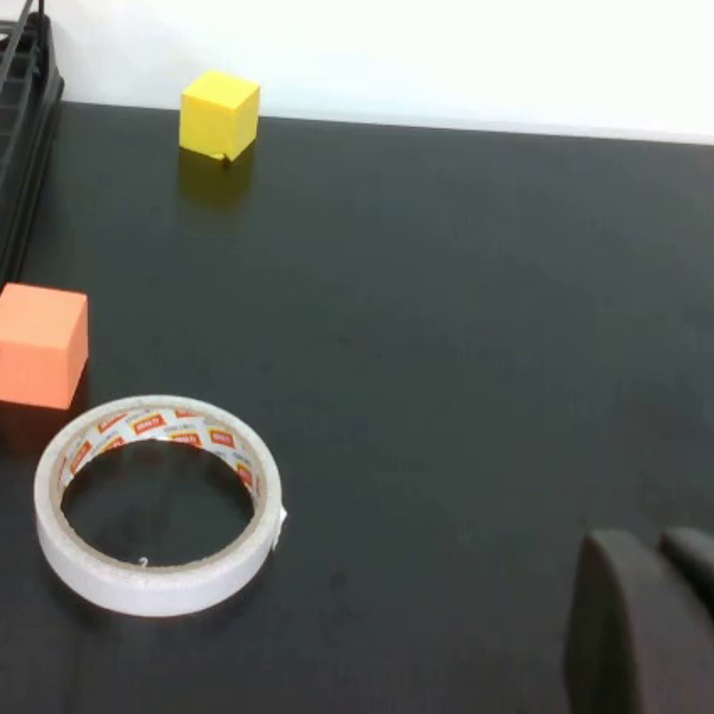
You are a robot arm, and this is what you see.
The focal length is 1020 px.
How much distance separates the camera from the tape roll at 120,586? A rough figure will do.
36 centimetres
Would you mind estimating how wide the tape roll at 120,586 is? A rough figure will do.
9 centimetres
